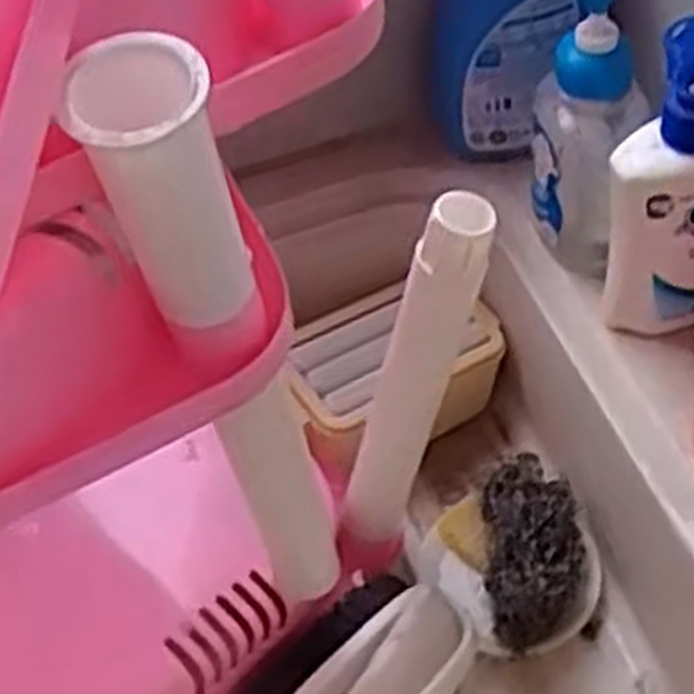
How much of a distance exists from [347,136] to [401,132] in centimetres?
3.4

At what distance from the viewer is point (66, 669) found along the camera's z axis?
52.7 cm

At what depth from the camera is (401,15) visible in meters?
0.732

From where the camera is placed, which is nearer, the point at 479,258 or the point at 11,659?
the point at 479,258

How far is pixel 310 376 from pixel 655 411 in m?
0.204

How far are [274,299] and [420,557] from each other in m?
0.350

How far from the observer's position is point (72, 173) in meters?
0.325

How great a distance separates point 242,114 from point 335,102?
0.418m

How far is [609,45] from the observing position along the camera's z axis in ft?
1.839

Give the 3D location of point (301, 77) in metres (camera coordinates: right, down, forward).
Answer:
(-0.013, -0.079, 0.346)

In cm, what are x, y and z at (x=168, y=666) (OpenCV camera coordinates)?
(-7.8, 14.2, 53.5)

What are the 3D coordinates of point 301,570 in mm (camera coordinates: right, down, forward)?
(-26, 133, 712)

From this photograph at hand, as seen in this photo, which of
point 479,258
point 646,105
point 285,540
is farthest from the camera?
point 285,540

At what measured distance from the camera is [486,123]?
692 millimetres

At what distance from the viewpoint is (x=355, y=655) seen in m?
0.558

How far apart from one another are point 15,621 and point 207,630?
83mm

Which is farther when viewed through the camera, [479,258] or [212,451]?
[212,451]

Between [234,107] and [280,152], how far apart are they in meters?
0.412

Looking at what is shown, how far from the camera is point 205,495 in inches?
25.53

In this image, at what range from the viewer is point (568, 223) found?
0.622m

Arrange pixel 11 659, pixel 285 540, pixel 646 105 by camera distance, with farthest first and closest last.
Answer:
pixel 285 540 > pixel 646 105 > pixel 11 659

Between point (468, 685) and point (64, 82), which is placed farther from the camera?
point (468, 685)

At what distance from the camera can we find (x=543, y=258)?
645 millimetres
